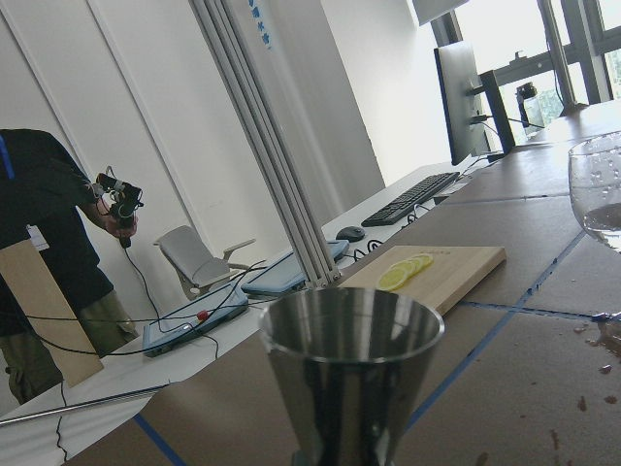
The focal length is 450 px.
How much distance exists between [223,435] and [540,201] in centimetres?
71.3

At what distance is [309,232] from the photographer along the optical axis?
84.1cm

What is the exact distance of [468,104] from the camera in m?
1.370

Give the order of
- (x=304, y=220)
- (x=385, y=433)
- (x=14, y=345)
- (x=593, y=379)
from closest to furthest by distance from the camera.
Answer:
(x=385, y=433) < (x=593, y=379) < (x=304, y=220) < (x=14, y=345)

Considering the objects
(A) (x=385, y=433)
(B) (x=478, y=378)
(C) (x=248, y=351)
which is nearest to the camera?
(A) (x=385, y=433)

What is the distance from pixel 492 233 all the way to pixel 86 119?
2272mm

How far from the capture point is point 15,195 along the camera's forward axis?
3.632ft

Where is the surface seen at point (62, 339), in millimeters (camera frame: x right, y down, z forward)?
(-635, 266, 1152)

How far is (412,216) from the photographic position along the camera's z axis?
1435 mm

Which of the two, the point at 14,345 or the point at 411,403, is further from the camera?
the point at 14,345

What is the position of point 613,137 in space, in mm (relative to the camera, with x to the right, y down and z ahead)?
(274, -89, 406)

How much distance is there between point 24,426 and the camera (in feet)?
3.437

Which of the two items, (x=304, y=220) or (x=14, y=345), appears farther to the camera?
(x=14, y=345)

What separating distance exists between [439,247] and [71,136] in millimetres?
2203

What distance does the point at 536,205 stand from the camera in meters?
0.870

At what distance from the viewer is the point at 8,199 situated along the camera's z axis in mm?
1100

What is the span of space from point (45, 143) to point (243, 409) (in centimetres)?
144.3

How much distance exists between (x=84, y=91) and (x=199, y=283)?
1.218 metres

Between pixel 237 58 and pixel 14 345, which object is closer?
pixel 237 58

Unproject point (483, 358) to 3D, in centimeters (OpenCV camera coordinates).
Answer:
(19.4, 13.9, 50.7)

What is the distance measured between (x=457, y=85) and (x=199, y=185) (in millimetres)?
1820

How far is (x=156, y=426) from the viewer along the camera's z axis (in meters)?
0.635

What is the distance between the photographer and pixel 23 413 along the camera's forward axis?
112.7 centimetres
